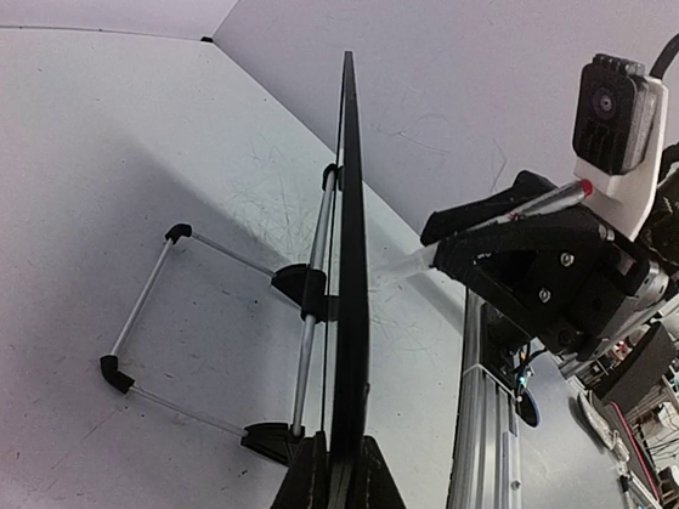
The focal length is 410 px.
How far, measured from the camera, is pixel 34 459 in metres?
0.156

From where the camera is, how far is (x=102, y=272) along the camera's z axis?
26.7 cm

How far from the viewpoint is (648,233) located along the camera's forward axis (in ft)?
0.676

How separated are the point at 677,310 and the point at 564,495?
198.2 centimetres

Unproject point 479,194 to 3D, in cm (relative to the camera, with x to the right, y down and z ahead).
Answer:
(26.5, -11.2, 74.8)

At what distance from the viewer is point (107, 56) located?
45.1 cm

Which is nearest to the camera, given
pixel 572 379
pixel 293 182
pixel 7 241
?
pixel 7 241

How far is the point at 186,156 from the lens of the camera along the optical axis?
0.436 meters

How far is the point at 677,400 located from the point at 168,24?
350.5cm

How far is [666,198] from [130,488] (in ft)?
1.160

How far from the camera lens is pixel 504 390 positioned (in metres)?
0.552

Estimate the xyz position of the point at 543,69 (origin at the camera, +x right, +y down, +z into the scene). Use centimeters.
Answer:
(37.0, -33.1, 63.4)

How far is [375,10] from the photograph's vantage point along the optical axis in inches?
27.06

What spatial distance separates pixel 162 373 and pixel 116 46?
0.485 meters

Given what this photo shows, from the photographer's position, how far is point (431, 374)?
47.7 cm

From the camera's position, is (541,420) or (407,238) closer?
(541,420)

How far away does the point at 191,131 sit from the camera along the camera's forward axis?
48.0 centimetres

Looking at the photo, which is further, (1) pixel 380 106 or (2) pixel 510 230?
(1) pixel 380 106

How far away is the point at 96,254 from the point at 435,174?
2.053 feet

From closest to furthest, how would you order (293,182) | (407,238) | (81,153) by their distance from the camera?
(81,153) → (293,182) → (407,238)

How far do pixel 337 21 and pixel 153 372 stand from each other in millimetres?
715

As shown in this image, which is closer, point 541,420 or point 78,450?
point 78,450

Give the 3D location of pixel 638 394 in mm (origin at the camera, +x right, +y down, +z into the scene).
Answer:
(1082, 518, 1175)
